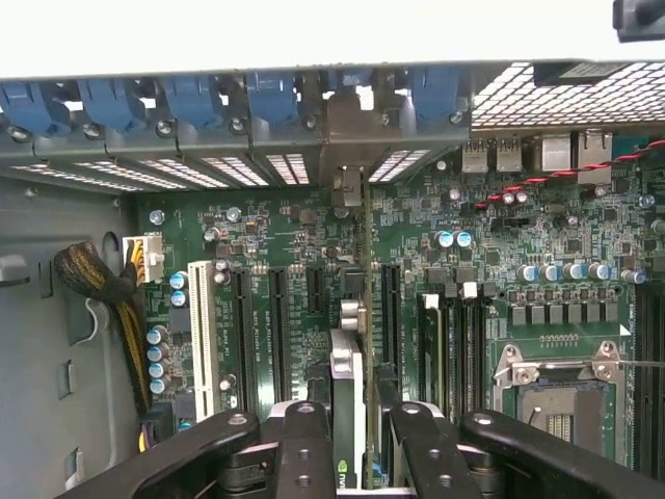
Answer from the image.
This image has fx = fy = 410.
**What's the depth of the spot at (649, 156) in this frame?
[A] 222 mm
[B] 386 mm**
A

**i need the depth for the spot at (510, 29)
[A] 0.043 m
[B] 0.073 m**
B

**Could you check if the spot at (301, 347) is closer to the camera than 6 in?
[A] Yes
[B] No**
B

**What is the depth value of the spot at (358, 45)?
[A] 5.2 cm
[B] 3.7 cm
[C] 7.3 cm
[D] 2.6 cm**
C

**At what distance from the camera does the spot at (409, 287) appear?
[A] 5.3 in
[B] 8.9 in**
B

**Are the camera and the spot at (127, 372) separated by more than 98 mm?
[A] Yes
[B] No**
A

